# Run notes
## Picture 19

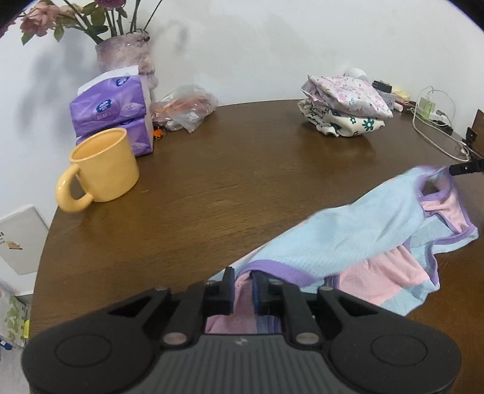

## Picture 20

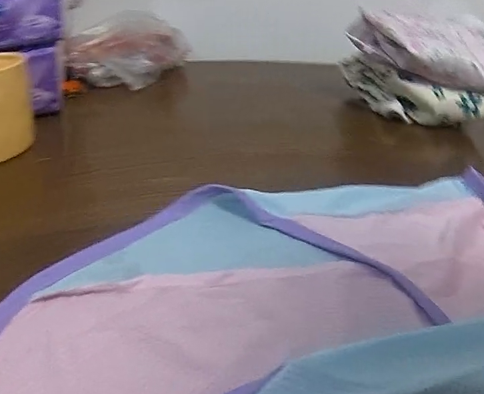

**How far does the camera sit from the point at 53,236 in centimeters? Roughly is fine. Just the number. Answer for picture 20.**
27

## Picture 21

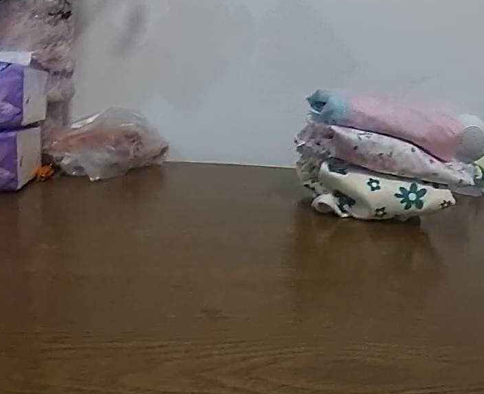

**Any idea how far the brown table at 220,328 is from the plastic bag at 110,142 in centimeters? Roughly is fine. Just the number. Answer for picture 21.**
40

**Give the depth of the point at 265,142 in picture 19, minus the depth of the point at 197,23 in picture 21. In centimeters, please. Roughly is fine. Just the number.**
-37

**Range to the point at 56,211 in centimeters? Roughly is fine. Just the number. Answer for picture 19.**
27

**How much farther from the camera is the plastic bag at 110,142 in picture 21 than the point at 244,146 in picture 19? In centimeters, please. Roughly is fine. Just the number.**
25

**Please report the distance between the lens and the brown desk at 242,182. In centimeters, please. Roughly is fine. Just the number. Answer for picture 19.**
30

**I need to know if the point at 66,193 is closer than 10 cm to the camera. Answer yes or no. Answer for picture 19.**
no

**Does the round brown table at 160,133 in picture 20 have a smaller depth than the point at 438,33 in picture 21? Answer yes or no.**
yes

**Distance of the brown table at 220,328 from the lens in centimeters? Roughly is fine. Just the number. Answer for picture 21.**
28

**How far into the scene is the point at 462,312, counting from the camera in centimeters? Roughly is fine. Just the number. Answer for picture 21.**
33

